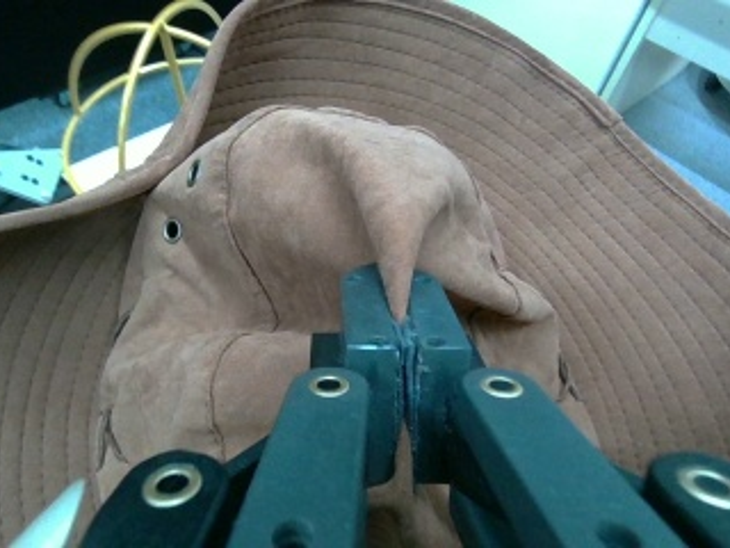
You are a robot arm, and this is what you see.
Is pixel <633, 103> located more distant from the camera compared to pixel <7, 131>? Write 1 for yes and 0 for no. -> 1
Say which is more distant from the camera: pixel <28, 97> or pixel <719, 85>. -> pixel <719, 85>
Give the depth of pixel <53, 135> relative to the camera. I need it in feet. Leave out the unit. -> 4.4
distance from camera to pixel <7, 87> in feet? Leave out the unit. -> 3.9
